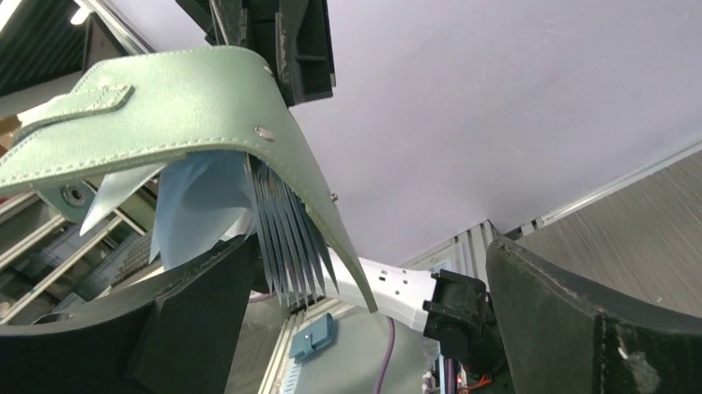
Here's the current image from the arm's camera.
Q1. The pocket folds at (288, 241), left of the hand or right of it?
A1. left

